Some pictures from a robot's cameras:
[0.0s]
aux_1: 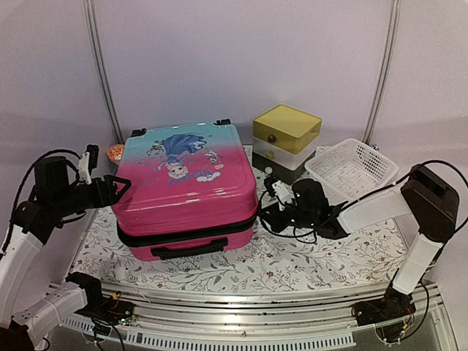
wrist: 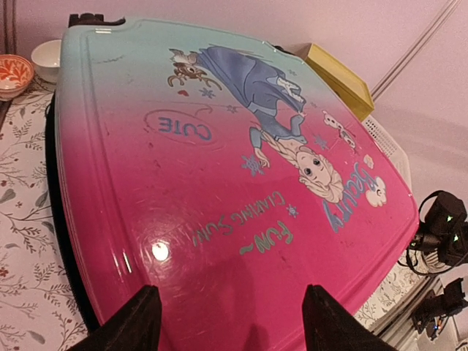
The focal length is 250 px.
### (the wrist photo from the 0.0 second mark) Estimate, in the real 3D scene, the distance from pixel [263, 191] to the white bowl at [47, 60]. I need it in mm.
541

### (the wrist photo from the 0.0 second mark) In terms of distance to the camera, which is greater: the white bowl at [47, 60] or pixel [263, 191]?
white bowl at [47, 60]

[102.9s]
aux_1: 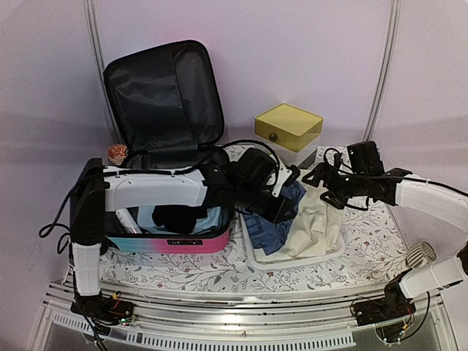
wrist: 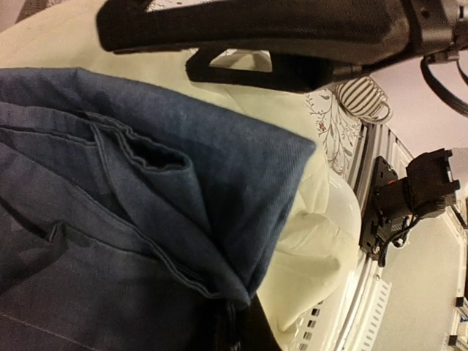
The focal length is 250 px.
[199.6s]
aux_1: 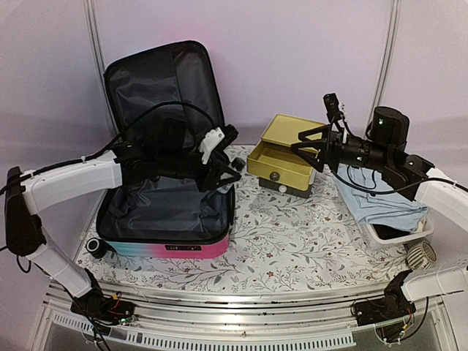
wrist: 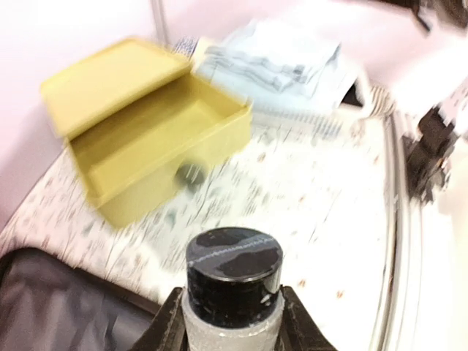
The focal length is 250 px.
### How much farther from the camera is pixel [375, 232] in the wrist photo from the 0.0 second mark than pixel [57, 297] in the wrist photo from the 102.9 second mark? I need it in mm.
112

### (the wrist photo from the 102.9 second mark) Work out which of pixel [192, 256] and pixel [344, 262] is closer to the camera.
pixel [192, 256]

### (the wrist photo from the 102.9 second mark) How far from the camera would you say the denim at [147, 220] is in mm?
94

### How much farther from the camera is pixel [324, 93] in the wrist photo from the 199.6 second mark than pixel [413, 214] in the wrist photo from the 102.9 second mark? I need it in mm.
111

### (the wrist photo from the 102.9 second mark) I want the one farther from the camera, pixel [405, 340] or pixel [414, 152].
pixel [414, 152]

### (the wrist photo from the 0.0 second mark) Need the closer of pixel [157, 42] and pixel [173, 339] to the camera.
pixel [173, 339]

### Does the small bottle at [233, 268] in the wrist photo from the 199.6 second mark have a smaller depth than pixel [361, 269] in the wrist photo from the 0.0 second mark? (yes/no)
yes

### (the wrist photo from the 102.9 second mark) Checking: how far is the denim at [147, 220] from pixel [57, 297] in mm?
60

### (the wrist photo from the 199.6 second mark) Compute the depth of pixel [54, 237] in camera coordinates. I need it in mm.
378

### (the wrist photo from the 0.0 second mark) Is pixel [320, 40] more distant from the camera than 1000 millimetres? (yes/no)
no

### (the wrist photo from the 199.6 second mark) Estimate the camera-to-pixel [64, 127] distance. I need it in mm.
242

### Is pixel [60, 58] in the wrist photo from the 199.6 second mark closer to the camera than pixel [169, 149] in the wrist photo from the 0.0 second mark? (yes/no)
no

